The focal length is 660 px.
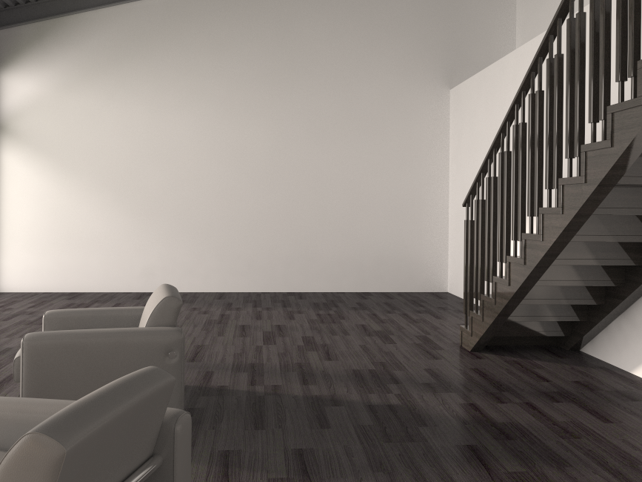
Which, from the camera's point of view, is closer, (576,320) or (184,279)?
(576,320)

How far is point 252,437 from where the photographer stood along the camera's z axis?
352 centimetres

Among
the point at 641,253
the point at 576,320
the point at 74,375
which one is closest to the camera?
the point at 74,375

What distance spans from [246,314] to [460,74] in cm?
491

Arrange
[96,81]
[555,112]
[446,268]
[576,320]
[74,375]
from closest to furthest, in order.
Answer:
[74,375], [555,112], [576,320], [96,81], [446,268]

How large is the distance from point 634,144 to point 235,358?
11.1 ft

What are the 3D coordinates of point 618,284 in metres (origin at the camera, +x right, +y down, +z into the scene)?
(2.20, 0.32, 4.88)

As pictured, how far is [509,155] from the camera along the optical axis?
4857 millimetres

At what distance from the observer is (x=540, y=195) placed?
432cm

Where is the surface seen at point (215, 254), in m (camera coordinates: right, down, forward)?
(-1.52, 0.19, 9.45)

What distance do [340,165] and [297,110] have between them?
103 cm

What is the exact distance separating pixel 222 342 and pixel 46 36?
5734 millimetres

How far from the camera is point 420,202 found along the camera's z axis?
9.69 meters

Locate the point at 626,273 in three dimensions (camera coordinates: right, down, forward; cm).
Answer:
(225, 24, 487)

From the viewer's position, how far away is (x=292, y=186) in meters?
9.51

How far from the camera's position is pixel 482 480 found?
118 inches

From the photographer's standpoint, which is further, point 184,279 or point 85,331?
point 184,279

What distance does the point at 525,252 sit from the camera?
4517mm

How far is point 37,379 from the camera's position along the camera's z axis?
3.43 meters

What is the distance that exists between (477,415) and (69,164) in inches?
284

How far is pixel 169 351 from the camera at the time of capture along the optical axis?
3616mm

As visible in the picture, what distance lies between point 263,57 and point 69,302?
14.0 feet

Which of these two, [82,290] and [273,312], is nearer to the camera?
[273,312]
